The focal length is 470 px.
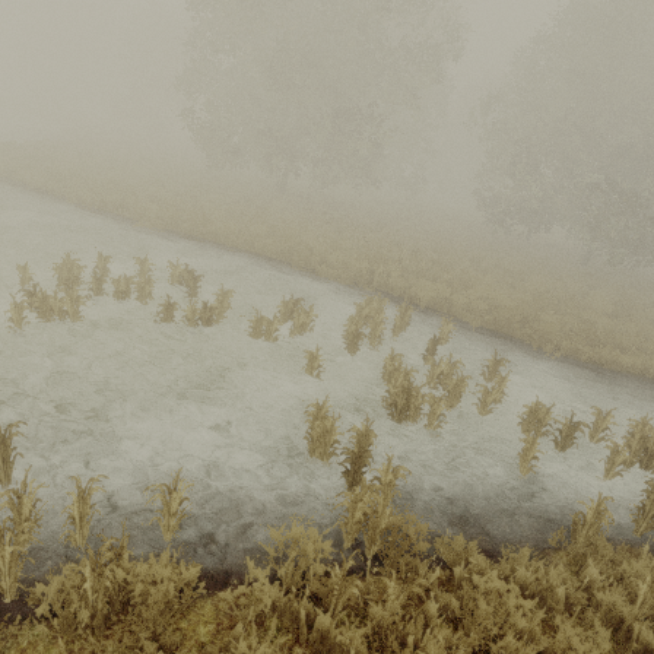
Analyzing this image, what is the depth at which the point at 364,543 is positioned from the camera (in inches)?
195

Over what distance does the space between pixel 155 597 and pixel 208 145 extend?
27.7 meters

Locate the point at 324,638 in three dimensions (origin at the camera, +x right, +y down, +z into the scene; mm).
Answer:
(-20, 2551, 3681)

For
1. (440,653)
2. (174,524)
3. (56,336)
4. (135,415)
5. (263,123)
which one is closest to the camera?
(440,653)

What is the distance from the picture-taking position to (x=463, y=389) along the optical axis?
810cm

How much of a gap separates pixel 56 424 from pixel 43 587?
3143mm

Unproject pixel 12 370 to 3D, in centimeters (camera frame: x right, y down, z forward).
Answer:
(-478, 67, 698)

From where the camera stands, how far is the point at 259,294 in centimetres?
1239

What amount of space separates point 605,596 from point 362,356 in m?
6.24

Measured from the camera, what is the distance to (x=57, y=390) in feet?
22.0

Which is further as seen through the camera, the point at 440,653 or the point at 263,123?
the point at 263,123

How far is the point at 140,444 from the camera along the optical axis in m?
5.88

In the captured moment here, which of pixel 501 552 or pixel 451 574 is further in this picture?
pixel 501 552

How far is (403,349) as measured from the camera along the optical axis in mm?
10867

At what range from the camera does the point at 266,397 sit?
303 inches

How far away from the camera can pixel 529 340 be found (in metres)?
13.1

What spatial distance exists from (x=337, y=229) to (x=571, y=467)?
15.2 metres

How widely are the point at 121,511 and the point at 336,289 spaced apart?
9.99 m

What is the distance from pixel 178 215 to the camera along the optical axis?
18.3 metres

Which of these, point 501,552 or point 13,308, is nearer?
point 501,552

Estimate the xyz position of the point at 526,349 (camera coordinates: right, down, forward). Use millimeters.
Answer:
(5238, 626, 12394)

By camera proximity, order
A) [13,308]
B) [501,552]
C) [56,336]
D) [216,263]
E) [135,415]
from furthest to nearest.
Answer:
[216,263], [56,336], [13,308], [135,415], [501,552]

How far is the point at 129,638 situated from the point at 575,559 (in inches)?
190
